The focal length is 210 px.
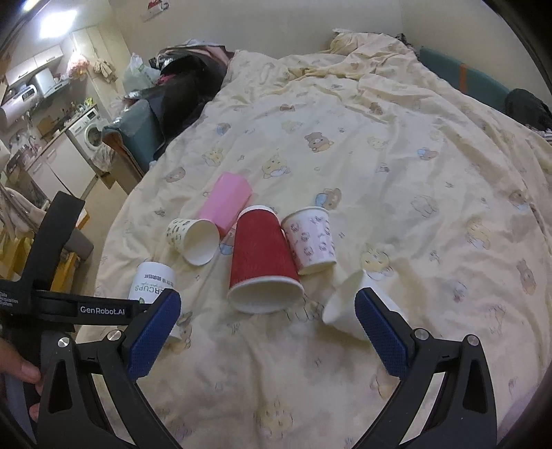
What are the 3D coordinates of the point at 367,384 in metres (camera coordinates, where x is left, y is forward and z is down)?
(-0.115, 0.176, 0.178)

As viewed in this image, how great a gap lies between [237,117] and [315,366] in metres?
0.627

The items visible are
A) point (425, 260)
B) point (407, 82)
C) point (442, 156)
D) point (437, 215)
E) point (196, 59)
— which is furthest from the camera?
point (196, 59)

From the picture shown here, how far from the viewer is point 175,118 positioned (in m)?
0.627

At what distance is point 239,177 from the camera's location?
0.355 meters

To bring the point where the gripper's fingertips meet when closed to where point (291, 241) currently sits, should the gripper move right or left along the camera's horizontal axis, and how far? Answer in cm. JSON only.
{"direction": "right", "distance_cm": 2.9}

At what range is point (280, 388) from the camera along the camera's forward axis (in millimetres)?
196

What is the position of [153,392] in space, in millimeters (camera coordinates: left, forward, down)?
(152, 189, 216)

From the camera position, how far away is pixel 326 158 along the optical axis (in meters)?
0.398

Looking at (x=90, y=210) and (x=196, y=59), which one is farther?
(x=90, y=210)

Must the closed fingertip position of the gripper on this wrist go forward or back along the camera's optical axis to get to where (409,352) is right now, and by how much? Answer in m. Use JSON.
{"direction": "back", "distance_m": 0.075}

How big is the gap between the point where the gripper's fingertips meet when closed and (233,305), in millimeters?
129

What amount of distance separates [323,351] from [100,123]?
114.8 cm

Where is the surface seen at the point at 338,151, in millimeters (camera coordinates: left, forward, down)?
(-146, 402, -160)

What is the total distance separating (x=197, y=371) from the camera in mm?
218

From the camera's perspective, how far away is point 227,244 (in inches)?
13.28

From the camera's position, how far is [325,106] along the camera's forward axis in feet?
1.802

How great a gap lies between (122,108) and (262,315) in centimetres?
100.1

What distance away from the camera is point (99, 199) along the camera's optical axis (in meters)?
1.656

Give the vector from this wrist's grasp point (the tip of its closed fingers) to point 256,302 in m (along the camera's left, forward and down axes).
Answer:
(0.014, 0.117, 0.052)

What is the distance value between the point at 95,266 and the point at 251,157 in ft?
4.683

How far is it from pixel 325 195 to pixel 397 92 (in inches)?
22.92

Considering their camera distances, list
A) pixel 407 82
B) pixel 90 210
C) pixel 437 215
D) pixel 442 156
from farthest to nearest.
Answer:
1. pixel 90 210
2. pixel 407 82
3. pixel 442 156
4. pixel 437 215

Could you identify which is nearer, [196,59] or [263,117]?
[263,117]

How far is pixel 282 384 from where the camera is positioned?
19.8 centimetres

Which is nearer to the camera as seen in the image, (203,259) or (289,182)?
(203,259)

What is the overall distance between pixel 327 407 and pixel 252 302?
0.523ft
